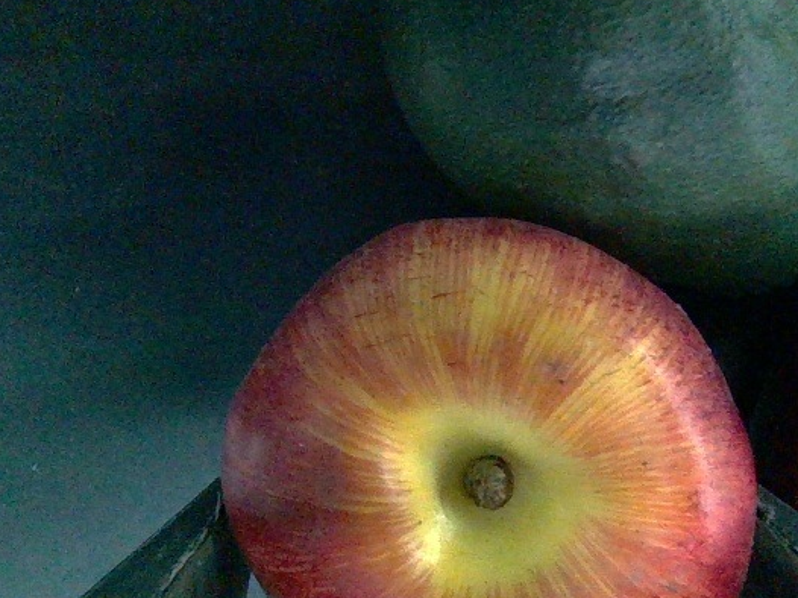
To bring the green fruit located at (651, 117) toward the apple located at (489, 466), should the gripper drag it leftward in the image? -> yes
Sliding the green fruit located at (651, 117) toward the apple? Push it right or left, as the camera sees it? -> left
After mirroring the image left-to-right, which would appear higher, the apple or the green fruit located at (651, 117)? -> the green fruit
